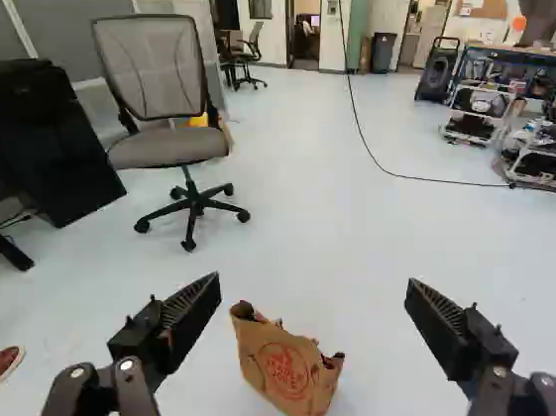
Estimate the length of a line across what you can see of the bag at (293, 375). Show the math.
Actual span: about 32.3 cm
Edge pixels: (237, 345), (332, 396)
Span in the image = sqrt((332 - 237)^2 + (396 - 345)^2) = 108 px
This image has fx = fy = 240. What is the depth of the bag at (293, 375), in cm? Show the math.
Distance = focal length * actual span / span in the image = 240 * 32.3 / 108 = 71.8 cm
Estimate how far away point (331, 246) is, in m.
1.434
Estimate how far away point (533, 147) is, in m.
2.007
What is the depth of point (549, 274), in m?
1.328
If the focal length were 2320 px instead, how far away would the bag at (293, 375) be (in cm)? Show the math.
Distance = focal length * actual span / span in the image = 2320 * 32.3 / 108 = 693.9 cm
